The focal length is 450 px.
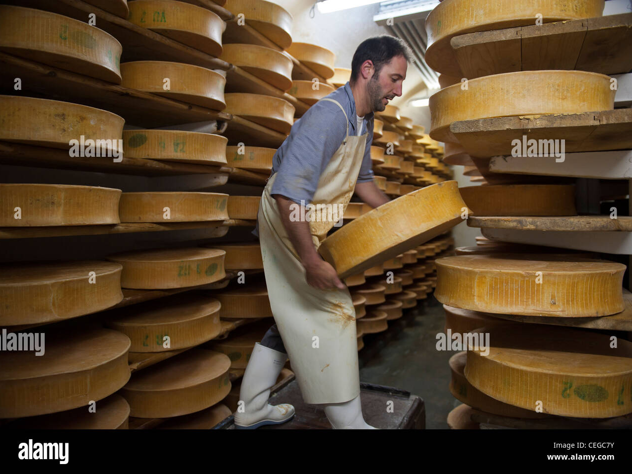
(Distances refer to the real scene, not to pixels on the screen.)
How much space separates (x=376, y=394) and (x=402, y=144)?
3.41m

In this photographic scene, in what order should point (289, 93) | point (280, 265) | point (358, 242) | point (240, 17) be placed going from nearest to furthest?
point (358, 242) → point (280, 265) → point (240, 17) → point (289, 93)

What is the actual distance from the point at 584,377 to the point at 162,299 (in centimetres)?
193

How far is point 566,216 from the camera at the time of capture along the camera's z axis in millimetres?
1779

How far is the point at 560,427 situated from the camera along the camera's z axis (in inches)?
62.1

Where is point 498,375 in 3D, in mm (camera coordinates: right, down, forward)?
(598, 455, 1482)

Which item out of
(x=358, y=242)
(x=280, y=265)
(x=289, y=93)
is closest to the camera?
(x=358, y=242)

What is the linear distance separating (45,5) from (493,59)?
5.37 ft

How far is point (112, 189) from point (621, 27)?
1794 millimetres

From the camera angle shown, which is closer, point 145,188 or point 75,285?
point 75,285

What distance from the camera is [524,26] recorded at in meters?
1.50

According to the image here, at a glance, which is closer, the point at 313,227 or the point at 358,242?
the point at 358,242

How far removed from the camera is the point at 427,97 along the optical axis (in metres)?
6.92

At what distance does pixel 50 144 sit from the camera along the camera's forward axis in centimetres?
155

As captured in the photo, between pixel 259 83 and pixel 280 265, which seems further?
pixel 259 83

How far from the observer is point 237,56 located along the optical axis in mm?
2449

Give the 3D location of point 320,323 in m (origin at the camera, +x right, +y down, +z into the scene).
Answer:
(0.02, 0.32, 1.66)

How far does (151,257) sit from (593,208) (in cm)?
231

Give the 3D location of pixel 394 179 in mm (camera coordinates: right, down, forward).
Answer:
(925, -679, 5335)

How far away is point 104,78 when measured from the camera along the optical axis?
5.78 feet

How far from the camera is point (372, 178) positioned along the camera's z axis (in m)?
2.18

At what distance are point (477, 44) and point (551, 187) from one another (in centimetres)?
63

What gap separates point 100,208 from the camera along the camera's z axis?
1649mm
